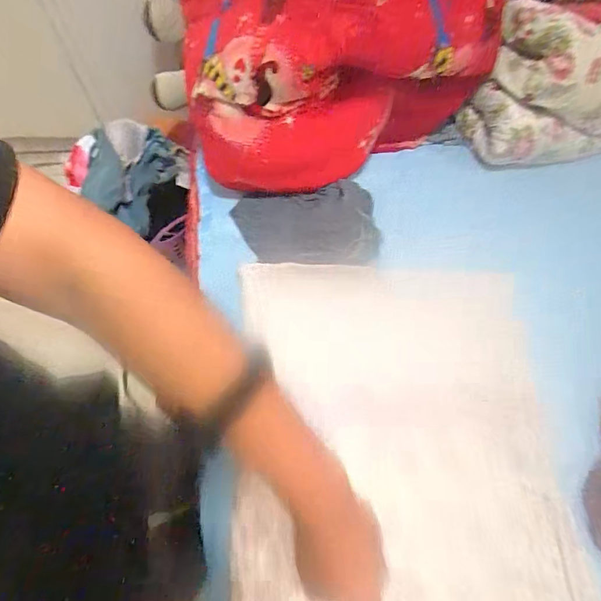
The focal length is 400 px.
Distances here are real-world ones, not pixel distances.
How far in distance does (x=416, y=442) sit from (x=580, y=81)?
98.3 centimetres

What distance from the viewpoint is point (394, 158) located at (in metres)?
1.147

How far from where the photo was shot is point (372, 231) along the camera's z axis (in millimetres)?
1023

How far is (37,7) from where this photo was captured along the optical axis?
3.753 ft

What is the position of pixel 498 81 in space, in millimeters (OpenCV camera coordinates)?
(539, -596, 1087)

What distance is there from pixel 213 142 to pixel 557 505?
1099mm

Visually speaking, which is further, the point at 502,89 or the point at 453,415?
the point at 502,89

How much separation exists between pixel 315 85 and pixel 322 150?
0.510ft

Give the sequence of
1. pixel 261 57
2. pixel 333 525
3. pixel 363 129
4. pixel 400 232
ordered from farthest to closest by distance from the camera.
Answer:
pixel 400 232
pixel 363 129
pixel 261 57
pixel 333 525

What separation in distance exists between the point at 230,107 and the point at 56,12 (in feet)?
2.378

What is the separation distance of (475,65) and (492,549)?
1.127 metres

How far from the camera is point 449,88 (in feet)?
3.723

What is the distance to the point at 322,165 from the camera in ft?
3.372

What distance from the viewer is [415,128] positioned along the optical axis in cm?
121.0

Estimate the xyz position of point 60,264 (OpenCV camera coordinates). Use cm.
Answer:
(-13.5, -2.0, 22.5)

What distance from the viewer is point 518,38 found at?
1.034 metres

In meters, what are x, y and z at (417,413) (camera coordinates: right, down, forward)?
(0.256, 0.247, 0.869)

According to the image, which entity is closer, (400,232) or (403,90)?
(403,90)

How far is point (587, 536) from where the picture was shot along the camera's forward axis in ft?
2.627

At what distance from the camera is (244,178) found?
1.038 m

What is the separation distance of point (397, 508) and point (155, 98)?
1318mm

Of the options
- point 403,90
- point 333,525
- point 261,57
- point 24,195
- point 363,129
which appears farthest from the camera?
point 403,90

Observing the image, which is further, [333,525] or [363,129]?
[363,129]
